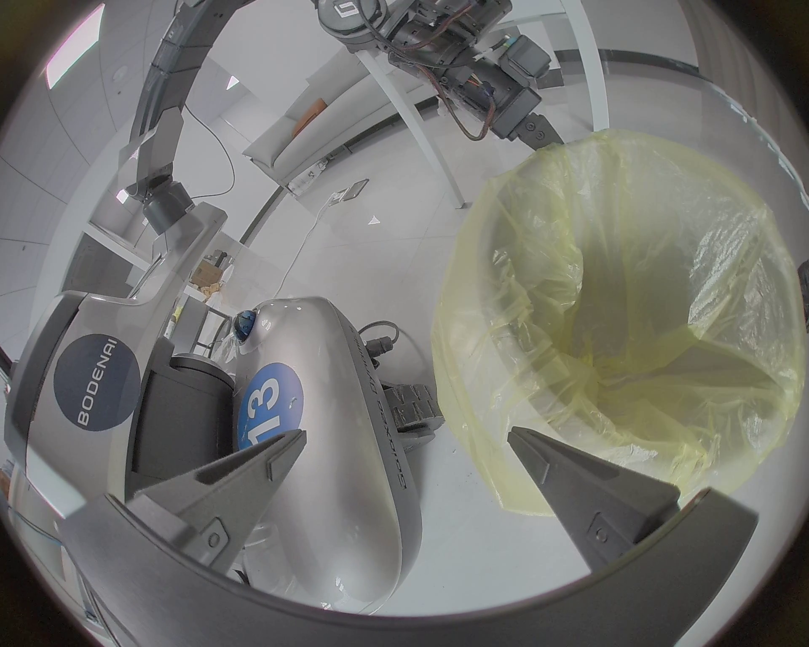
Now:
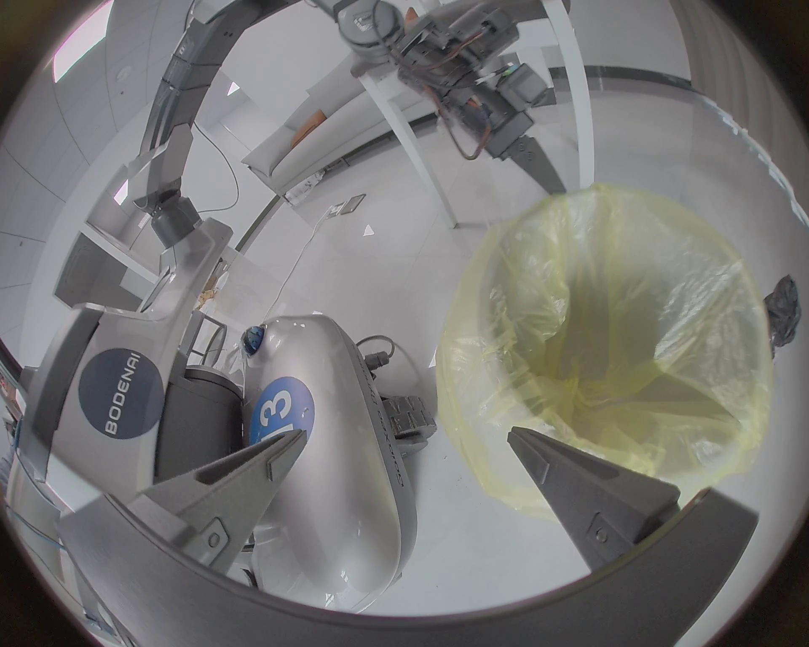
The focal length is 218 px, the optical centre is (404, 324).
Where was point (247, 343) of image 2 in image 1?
[238, 329]
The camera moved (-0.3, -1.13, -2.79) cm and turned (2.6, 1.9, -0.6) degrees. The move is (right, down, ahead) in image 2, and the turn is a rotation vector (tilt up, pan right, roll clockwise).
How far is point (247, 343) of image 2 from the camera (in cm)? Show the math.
Match in image 1: (238, 329)
Lens distortion: too large to triangulate
Estimated depth ≈ 24.7 cm
